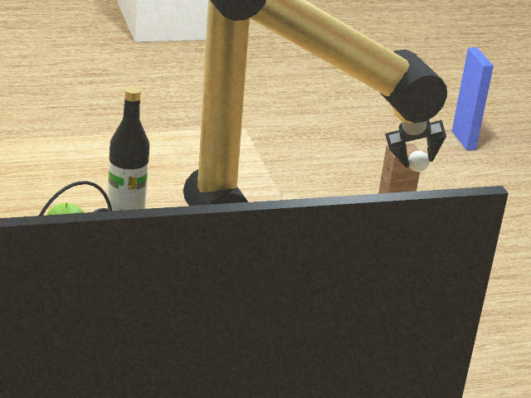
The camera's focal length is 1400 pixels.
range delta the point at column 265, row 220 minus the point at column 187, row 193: -83 centimetres
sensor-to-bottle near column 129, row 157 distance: 264 centimetres
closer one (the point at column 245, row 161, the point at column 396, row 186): The point at column 245, row 161
